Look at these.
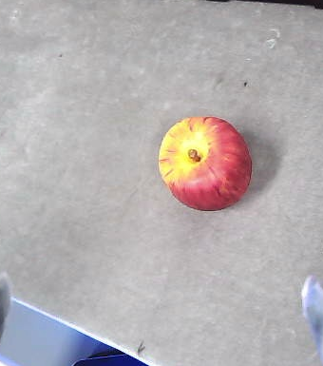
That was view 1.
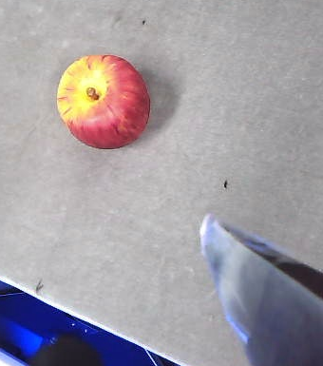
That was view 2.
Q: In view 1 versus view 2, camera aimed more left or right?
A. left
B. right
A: A
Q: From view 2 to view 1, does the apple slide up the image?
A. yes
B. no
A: B
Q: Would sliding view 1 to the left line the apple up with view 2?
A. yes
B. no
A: A
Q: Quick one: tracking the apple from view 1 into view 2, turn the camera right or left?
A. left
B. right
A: A
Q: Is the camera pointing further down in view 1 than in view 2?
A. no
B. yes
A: A
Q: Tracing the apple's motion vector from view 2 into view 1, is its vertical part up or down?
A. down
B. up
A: A
